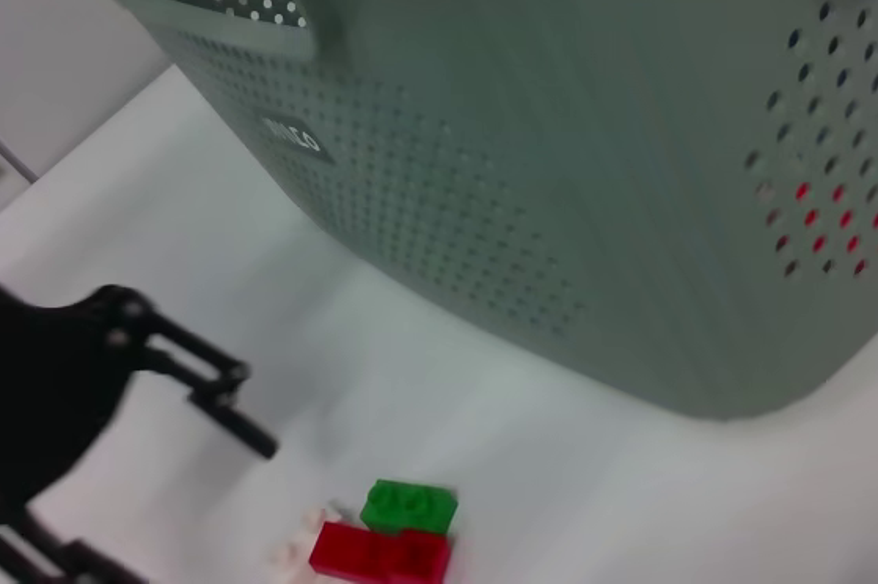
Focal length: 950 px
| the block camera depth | 0.329 metres |
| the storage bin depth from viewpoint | 0.221 metres |
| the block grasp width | 0.016 metres |
